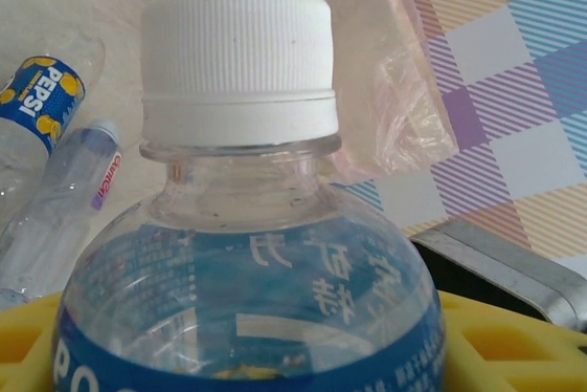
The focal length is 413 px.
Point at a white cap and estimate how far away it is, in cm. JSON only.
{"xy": [236, 66], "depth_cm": 7.2}
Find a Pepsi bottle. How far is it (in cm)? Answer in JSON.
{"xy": [26, 102], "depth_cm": 30.6}
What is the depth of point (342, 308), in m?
0.061
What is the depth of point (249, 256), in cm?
6.7
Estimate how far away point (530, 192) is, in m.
0.561
